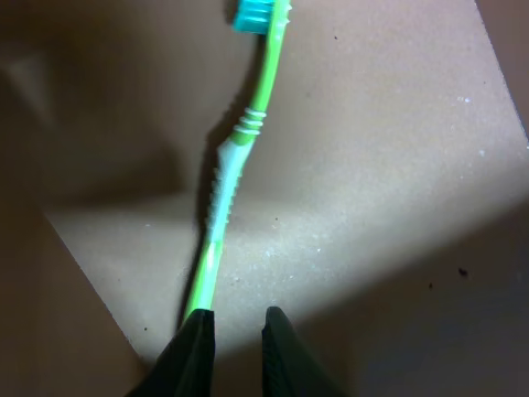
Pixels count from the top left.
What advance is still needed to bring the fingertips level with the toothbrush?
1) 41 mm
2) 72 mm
2

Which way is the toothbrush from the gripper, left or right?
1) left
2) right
2

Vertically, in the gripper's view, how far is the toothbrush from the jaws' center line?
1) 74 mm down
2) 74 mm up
2

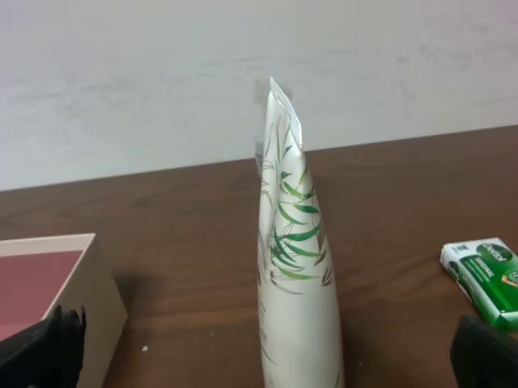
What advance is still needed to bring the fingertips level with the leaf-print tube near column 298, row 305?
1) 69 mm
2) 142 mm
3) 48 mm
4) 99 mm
1

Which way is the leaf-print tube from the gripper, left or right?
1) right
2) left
1

